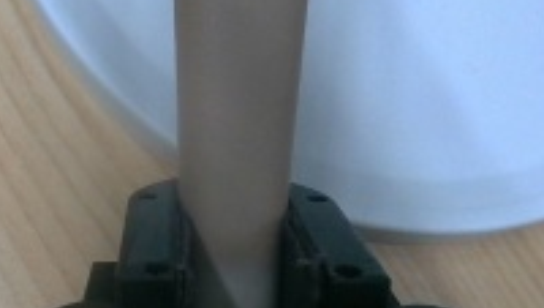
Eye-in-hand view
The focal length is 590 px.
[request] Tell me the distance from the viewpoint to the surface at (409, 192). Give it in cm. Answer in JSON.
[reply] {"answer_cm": 14.7}
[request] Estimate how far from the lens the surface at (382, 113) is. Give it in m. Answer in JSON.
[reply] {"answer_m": 0.151}
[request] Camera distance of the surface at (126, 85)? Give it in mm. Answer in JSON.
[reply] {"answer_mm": 133}
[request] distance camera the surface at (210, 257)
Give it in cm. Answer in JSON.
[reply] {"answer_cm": 8.8}
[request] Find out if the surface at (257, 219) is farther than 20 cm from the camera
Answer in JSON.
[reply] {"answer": false}
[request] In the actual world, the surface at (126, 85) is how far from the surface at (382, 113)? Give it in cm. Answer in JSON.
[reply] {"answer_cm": 6.2}
